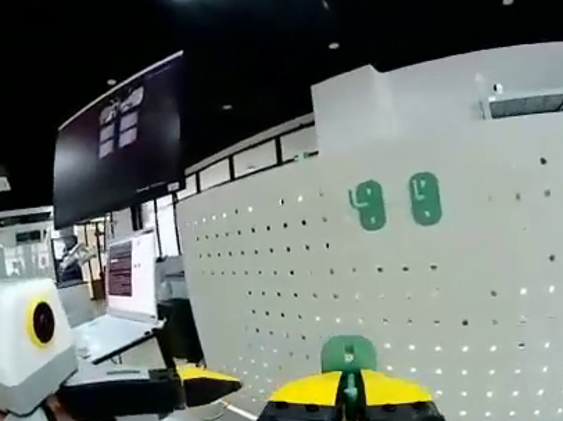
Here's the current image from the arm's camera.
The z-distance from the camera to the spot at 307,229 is 12in.
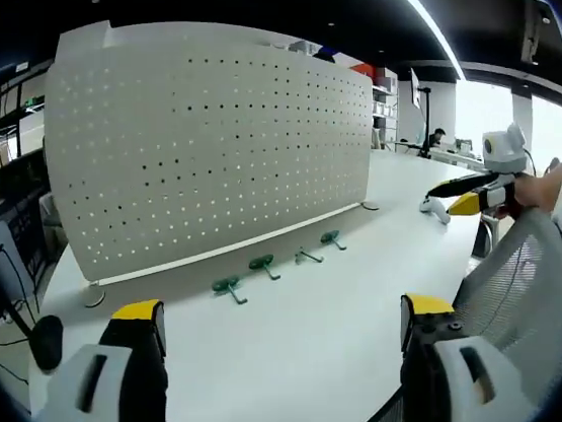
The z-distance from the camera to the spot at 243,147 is 14in.
